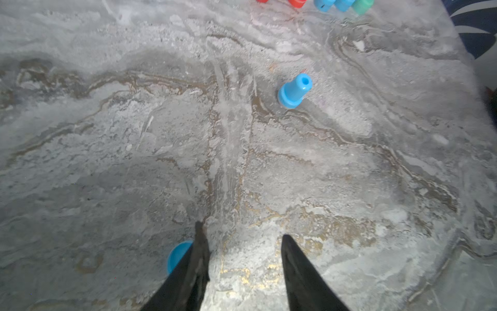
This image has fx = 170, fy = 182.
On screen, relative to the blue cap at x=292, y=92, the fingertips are lower.
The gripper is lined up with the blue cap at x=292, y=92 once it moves 4.6 cm right and 5.6 cm up.
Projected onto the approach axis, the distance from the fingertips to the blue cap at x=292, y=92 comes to 10.8 cm.
